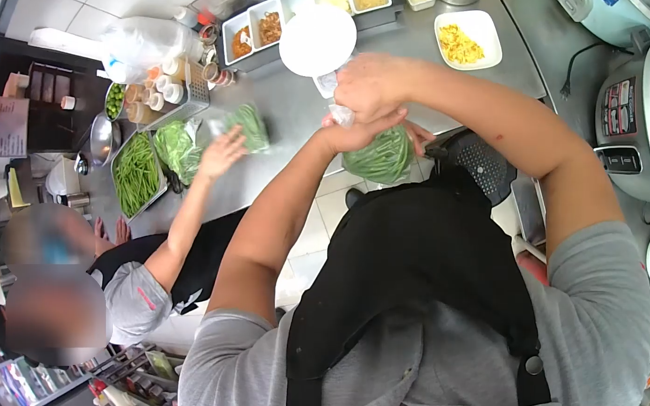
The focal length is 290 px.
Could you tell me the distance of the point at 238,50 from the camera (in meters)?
0.665

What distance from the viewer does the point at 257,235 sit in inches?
16.57

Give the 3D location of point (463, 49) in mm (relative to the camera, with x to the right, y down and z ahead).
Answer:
(314, -350, 534)

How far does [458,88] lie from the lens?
29.5cm

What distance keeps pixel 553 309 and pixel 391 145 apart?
12.11 inches

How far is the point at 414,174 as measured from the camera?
4.486ft

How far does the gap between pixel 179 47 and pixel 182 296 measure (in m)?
0.764

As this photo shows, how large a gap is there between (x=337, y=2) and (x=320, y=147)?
1.445 feet

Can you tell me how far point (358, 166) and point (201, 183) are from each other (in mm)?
431

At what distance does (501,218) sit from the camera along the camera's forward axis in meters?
1.227

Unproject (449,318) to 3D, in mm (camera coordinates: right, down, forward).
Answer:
(108, 107, 226)

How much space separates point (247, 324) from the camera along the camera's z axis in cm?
30.9

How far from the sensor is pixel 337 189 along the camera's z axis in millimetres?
1586

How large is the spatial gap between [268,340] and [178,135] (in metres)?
0.720

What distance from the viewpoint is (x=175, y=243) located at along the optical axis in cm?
65.5

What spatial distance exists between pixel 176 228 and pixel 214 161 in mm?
199

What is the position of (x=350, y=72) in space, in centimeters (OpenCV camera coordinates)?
(2.9, -16.6, 33.7)

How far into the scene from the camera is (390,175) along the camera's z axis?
42.9cm
